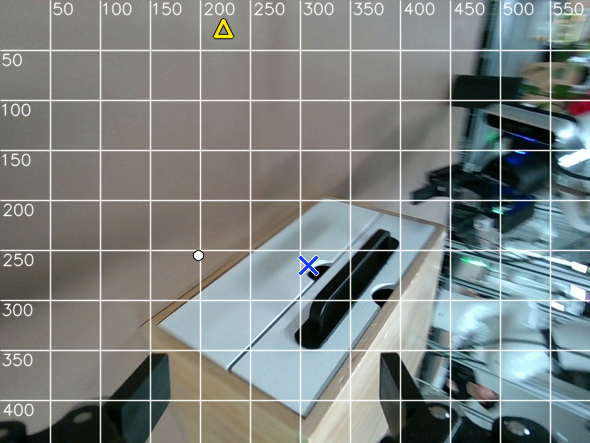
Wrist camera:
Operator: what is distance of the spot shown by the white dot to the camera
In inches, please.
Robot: The depth is 16.1 inches.
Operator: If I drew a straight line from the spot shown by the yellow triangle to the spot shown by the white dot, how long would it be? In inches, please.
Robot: About 9.5 inches apart.
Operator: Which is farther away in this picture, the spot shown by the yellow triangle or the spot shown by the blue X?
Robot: I think the spot shown by the blue X.
